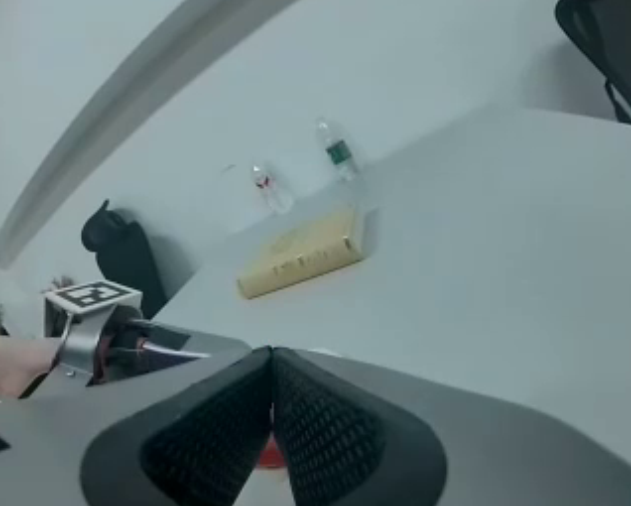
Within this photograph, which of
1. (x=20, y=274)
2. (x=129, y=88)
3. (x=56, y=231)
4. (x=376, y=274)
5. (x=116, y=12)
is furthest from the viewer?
(x=20, y=274)

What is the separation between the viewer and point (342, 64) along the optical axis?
80.0 centimetres

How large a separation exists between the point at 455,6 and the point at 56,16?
139.4 cm

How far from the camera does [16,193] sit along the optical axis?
1087 millimetres

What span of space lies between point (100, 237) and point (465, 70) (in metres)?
1.544

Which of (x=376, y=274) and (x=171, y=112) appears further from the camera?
(x=171, y=112)

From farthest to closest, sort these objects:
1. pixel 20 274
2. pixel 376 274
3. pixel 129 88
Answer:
pixel 20 274 → pixel 129 88 → pixel 376 274

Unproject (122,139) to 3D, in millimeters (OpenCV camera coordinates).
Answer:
(-785, -448, 1012)

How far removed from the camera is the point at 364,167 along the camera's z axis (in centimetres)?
94.0

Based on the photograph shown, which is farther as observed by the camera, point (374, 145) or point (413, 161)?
point (374, 145)

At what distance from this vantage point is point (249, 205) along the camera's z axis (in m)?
1.074

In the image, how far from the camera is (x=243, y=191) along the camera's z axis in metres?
1.049

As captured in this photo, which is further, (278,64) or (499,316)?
(278,64)

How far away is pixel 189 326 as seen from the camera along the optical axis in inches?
21.50

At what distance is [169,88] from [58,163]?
74.6 cm

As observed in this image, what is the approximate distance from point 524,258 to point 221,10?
103.6 cm

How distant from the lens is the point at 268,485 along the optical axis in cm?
18.6

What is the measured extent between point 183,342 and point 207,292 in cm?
50.0

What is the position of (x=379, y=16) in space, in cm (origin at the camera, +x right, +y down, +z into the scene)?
(21.0, -67.7, 71.7)

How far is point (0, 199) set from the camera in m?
1.140

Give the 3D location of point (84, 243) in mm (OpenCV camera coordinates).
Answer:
(-1082, -17, 1177)

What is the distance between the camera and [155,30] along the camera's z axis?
678 mm

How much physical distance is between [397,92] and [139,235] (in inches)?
41.69
